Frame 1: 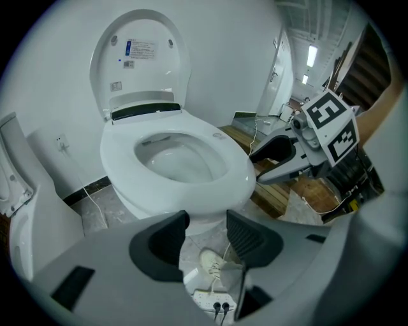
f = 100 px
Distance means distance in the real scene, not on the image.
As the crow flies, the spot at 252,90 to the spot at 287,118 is 357.0cm.
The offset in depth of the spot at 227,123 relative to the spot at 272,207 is 63.2cm.
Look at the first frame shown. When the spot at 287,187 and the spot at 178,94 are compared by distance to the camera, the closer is the spot at 178,94.
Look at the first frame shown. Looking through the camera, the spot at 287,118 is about 306.7cm away.
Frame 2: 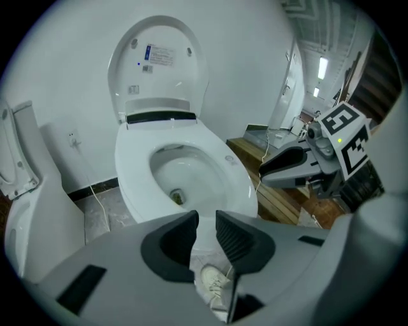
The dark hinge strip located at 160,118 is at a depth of 33.6cm.
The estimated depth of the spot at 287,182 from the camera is 11.3cm.
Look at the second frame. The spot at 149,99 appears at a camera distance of 33.9cm.
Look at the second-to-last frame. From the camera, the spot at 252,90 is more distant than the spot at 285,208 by 54.9cm.
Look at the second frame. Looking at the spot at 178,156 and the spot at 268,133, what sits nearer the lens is the spot at 178,156.
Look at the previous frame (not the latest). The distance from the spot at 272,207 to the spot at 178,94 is 90.5cm.
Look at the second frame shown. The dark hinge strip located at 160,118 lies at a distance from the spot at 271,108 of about 178.3cm.
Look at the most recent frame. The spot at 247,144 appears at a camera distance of 106.0cm.
